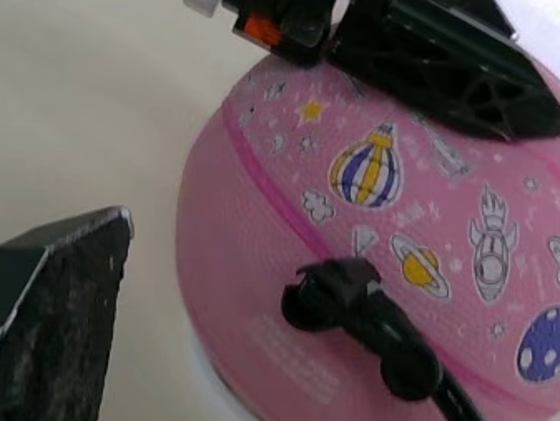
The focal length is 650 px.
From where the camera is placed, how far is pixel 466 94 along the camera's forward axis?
18.1 cm

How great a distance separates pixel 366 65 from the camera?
185mm

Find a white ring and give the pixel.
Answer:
[231,416]

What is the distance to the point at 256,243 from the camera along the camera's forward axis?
0.20 meters

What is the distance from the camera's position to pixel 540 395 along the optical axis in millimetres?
197

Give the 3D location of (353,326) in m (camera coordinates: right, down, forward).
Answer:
(0.019, 0.030, 0.168)

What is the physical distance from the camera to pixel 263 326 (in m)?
0.20

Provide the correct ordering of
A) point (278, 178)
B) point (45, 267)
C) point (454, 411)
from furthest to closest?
point (278, 178), point (454, 411), point (45, 267)

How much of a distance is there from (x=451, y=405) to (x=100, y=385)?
0.10 metres

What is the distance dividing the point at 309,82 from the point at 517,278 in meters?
0.09

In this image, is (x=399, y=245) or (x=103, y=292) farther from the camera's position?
(x=399, y=245)

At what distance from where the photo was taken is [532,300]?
7.45 inches

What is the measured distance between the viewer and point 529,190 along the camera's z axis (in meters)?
0.19

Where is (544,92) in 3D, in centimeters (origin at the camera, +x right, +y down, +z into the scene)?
(7.6, -3.4, 18.1)

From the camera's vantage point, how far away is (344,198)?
0.19 metres

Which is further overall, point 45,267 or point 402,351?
point 402,351

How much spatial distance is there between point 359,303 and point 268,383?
0.06 metres

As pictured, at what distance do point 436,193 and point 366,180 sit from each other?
21 mm
